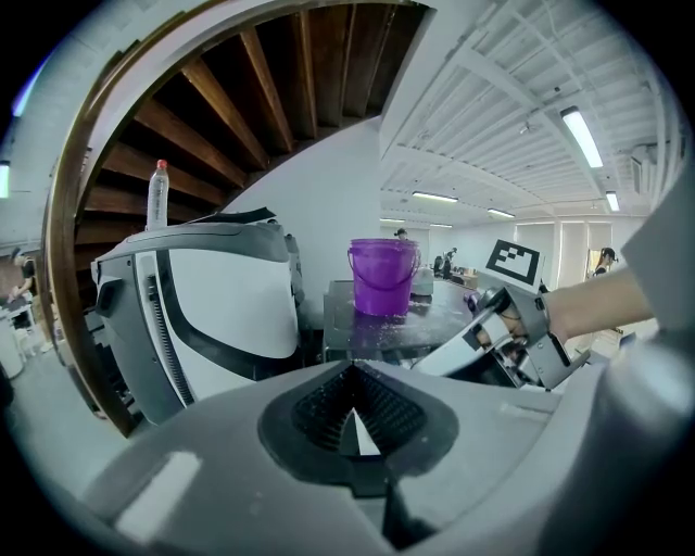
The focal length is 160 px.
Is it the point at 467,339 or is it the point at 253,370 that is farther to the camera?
the point at 253,370

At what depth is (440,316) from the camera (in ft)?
1.11

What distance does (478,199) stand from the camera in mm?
3264

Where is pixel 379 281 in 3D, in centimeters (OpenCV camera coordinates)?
(6.3, 0.5, 33.4)

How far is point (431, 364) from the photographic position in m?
0.14

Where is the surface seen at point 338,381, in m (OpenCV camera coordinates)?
(-0.007, 0.063, 0.092)

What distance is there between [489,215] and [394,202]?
2.97 m

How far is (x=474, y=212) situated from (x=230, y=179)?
17.426 feet

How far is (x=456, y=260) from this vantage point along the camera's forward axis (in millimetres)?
4409

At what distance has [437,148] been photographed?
185.4 cm

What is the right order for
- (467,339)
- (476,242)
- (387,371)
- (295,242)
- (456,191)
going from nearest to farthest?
(387,371) < (467,339) < (295,242) < (456,191) < (476,242)

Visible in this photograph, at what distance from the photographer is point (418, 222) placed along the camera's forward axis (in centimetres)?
426.7

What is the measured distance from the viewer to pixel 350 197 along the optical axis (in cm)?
149.5

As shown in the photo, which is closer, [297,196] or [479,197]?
[297,196]

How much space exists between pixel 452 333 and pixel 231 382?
511mm

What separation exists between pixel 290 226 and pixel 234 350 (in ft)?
4.40

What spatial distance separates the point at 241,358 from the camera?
1.121 ft
